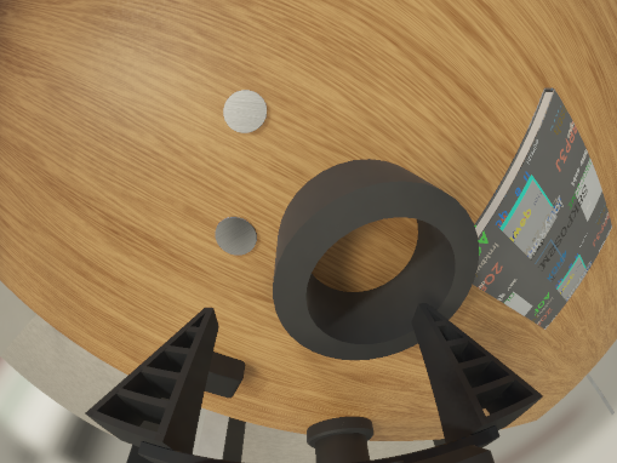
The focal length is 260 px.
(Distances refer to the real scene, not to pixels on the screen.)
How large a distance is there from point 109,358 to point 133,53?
0.299m

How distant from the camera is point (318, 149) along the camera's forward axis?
13.6 cm

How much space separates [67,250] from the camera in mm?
152

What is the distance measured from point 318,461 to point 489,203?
13.08 inches

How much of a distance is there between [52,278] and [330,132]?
27.7 cm

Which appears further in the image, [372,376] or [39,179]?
[372,376]

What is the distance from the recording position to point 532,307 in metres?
0.198

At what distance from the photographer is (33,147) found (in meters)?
0.113

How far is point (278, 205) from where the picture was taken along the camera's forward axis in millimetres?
148

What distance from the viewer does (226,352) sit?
20.2 cm

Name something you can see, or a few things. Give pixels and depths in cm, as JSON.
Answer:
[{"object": "coin", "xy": [235, 235], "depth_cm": 15.3}, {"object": "plug", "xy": [224, 375], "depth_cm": 18.5}, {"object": "book", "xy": [543, 218], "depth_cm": 15.2}]

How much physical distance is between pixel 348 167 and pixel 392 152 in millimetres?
32

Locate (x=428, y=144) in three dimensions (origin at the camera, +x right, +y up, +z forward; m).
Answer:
(0.071, 0.050, 0.137)

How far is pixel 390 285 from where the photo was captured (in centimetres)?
17.2

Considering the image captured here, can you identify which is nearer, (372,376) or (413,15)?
(413,15)

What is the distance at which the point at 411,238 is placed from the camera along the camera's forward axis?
0.163 m

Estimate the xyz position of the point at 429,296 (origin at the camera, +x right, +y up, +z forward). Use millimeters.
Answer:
(70, -38, 138)
